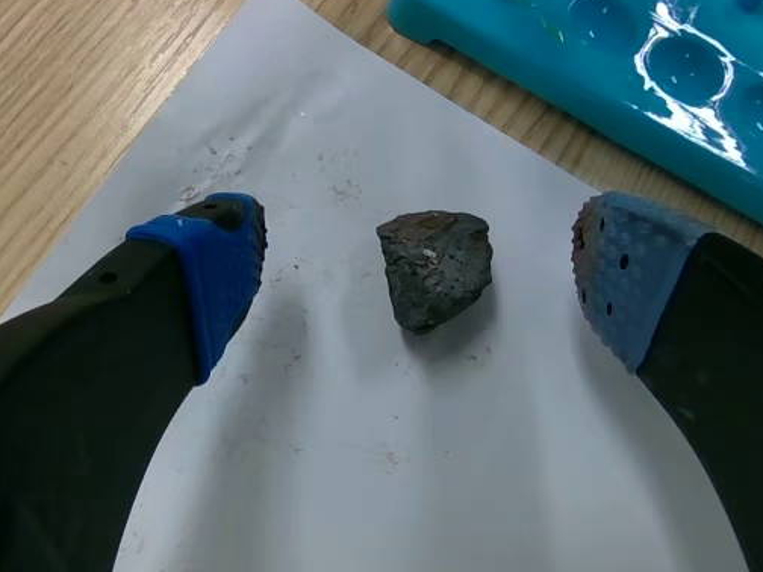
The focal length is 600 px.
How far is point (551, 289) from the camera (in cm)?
13.5
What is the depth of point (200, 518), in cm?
11.8
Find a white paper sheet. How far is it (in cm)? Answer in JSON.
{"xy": [333, 164], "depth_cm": 14.2}
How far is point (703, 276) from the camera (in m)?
0.090
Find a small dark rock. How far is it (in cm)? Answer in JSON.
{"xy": [436, 268], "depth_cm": 11.8}
